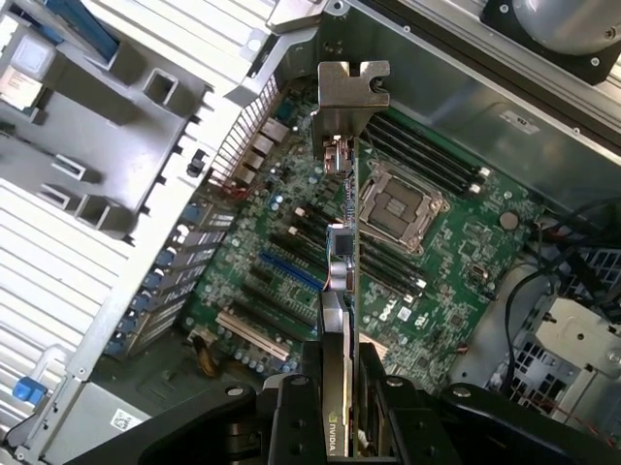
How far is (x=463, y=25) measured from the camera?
424 millimetres

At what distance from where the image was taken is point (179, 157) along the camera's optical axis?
0.43 metres

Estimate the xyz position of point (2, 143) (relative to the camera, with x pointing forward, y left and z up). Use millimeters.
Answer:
(427, 348, 105)

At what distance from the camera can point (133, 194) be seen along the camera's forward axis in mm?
432

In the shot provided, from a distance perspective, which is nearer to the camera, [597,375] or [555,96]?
[555,96]

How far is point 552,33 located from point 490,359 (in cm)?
35.5

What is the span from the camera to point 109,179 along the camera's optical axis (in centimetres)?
43.0

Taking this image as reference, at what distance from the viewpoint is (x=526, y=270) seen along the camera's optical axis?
1.378 feet

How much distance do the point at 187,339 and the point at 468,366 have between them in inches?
12.25

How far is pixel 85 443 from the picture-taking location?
272 millimetres

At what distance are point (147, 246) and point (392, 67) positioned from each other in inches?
9.66

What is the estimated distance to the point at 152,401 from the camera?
0.29 meters

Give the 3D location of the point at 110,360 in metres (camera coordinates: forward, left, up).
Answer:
(0.303, 0.160, -0.099)

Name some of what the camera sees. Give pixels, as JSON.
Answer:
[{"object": "gpu", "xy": [342, 263]}]

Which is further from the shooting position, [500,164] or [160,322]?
[500,164]

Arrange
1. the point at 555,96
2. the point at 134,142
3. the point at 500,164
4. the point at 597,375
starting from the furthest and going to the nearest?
the point at 134,142, the point at 500,164, the point at 597,375, the point at 555,96

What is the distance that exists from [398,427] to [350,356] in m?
0.06

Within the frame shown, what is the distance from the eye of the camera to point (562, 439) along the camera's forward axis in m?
0.09
